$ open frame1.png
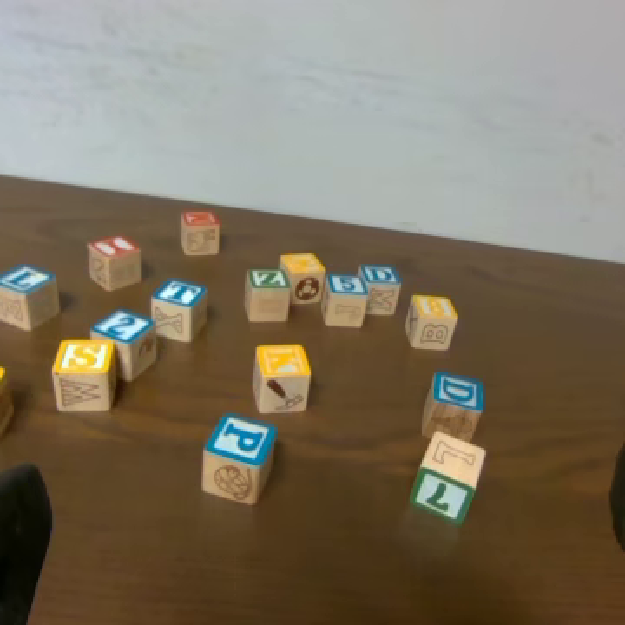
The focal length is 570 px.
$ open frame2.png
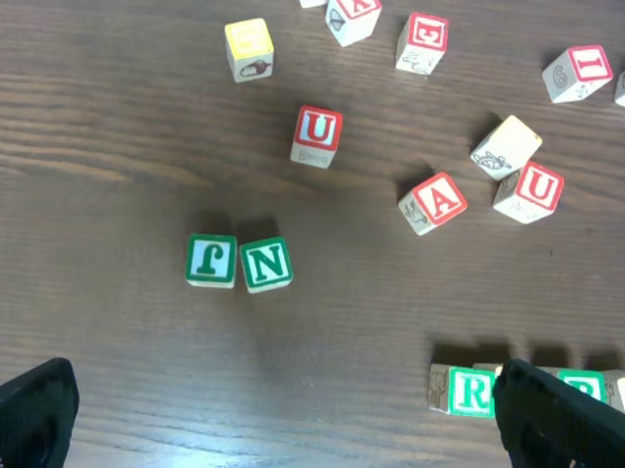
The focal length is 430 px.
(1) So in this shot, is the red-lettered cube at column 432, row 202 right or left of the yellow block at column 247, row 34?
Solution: Right.
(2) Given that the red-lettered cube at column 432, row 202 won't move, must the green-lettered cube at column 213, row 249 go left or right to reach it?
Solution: Right.
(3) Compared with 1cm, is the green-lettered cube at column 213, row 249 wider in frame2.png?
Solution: Yes.
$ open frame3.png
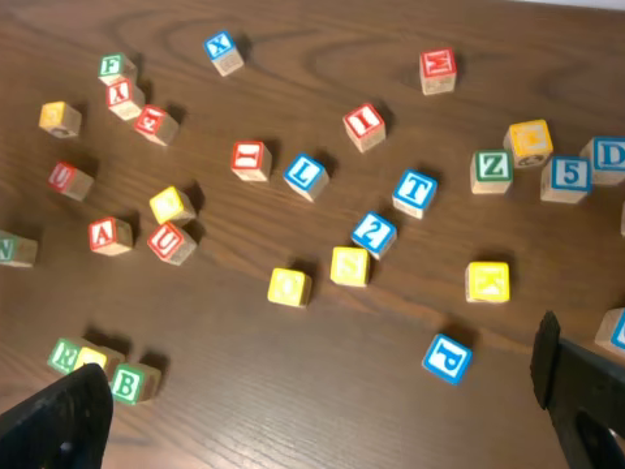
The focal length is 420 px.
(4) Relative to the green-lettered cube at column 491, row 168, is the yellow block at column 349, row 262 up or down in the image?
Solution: Down.
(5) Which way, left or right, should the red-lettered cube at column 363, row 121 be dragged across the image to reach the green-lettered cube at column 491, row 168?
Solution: Right.
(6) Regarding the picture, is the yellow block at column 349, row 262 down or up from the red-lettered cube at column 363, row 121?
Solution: Down.
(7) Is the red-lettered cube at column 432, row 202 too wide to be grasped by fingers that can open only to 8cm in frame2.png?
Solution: No.
